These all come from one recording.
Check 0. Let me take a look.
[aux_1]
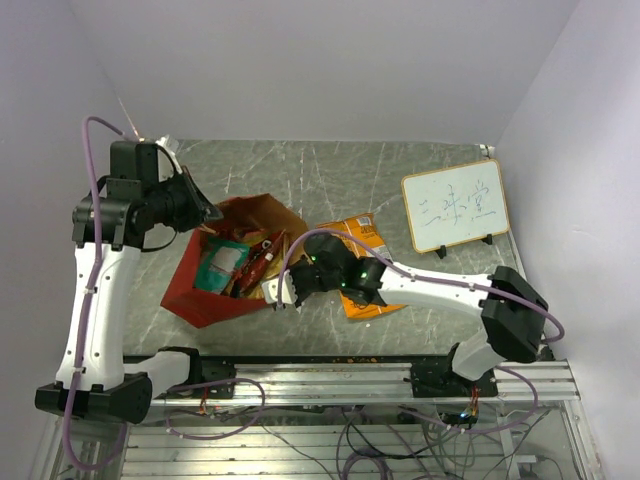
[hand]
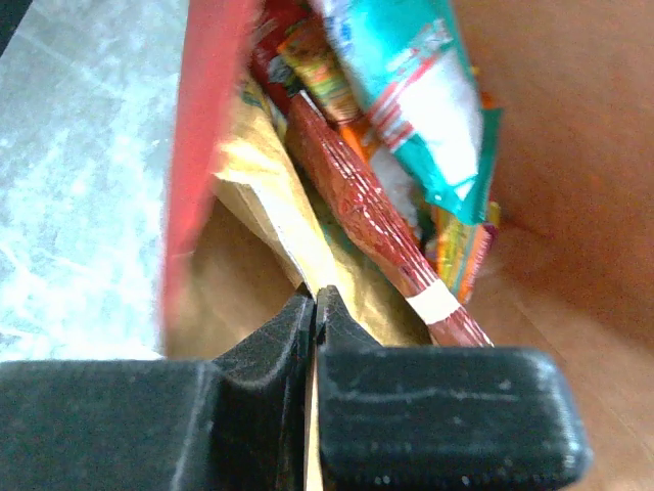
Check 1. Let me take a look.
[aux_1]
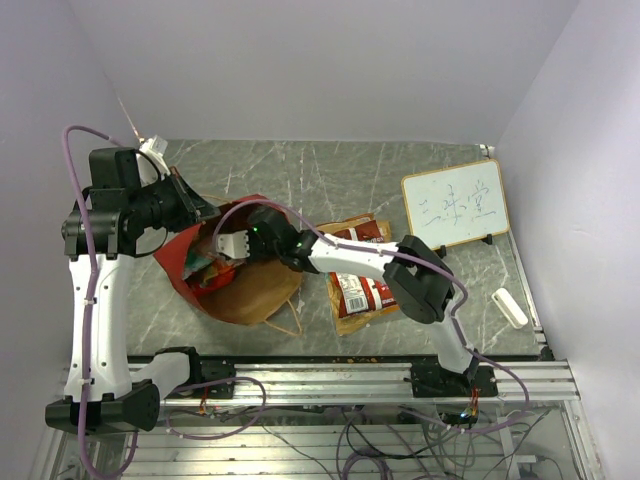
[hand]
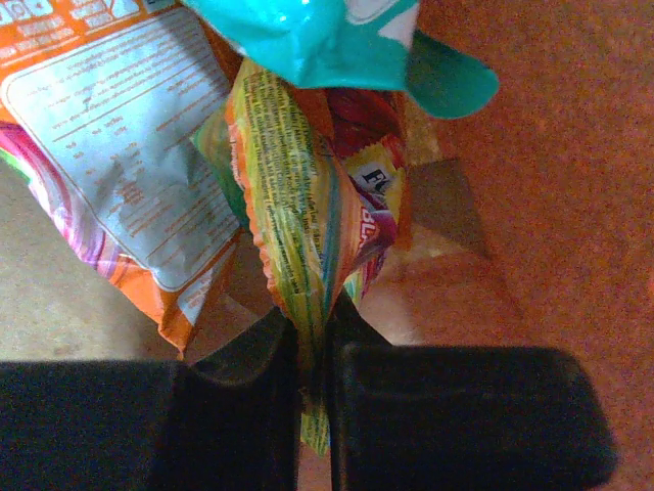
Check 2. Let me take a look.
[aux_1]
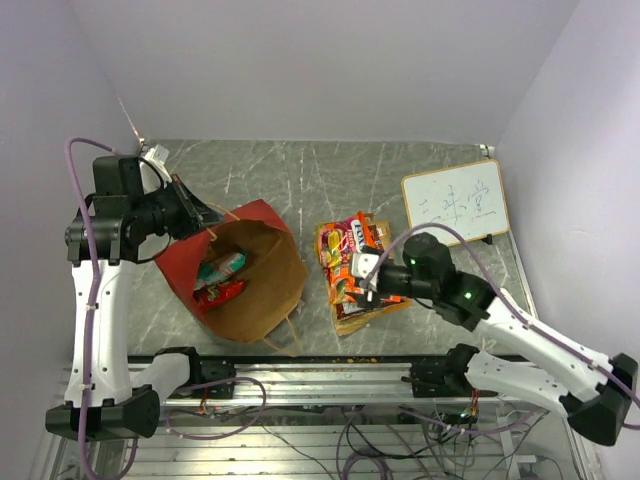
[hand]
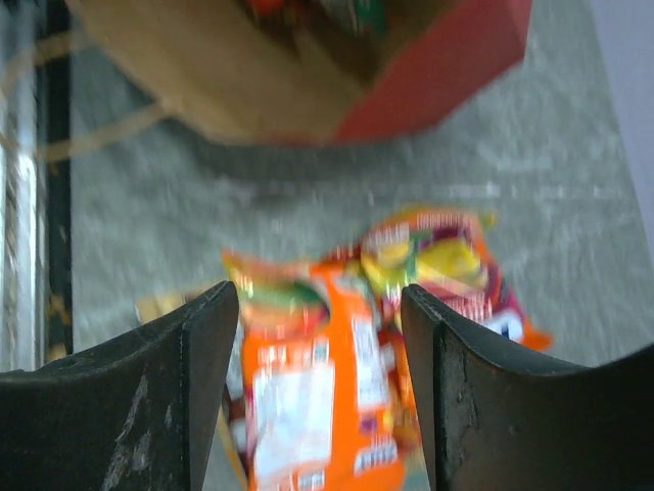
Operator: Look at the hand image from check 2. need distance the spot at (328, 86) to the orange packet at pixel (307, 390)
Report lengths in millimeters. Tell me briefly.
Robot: Close to 283 millimetres.
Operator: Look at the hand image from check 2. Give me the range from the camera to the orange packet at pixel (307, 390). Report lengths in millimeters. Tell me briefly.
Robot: Roughly 244 millimetres from the viewpoint.
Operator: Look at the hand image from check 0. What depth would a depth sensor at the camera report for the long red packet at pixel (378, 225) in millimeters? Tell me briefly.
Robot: 166 millimetres from the camera.
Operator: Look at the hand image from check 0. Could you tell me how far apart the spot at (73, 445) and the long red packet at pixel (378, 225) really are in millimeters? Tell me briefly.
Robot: Best guess: 143 millimetres.
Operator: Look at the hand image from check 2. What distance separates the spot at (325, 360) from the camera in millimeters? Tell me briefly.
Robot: Close to 256 millimetres.
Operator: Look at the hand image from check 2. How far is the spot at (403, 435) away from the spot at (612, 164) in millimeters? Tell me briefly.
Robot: About 512 millimetres.
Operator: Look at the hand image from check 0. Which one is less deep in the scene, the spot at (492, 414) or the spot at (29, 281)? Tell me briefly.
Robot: The spot at (492, 414) is in front.
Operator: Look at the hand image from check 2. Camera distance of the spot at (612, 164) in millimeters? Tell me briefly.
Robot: It's about 574 millimetres away.
